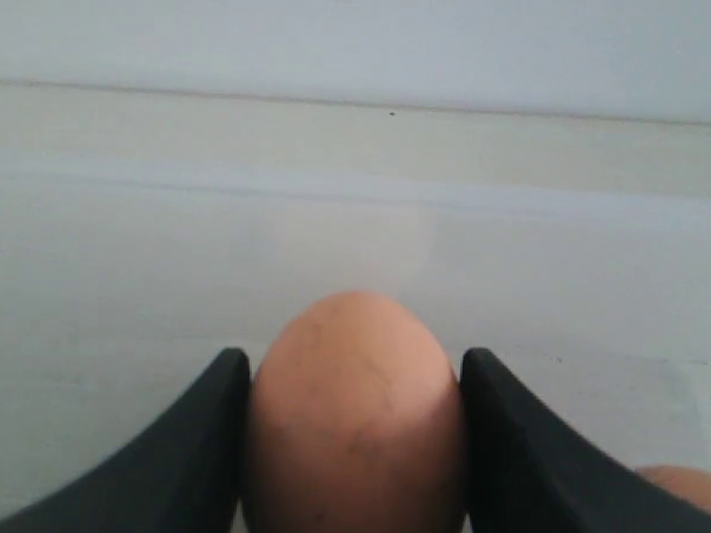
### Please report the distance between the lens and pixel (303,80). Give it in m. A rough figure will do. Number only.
0.25

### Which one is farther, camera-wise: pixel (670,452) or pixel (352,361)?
pixel (670,452)

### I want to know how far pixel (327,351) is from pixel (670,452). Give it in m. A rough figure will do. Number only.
0.12

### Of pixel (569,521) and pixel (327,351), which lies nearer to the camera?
pixel (569,521)

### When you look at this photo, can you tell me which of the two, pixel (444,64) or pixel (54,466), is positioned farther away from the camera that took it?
pixel (444,64)

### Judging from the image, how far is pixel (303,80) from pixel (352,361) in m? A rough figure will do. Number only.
0.18

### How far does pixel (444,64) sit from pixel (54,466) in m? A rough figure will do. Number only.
0.20

